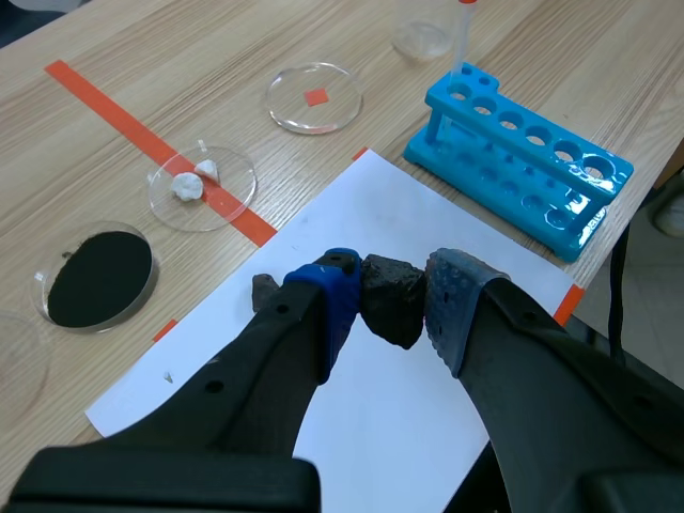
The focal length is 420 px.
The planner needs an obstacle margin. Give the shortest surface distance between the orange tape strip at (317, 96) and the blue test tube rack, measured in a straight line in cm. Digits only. 9.8
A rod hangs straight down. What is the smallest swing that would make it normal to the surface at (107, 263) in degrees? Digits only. 3
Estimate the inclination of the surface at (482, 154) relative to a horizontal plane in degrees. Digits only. 2
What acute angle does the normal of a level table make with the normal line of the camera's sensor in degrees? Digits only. 28
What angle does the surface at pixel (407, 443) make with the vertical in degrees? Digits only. 89
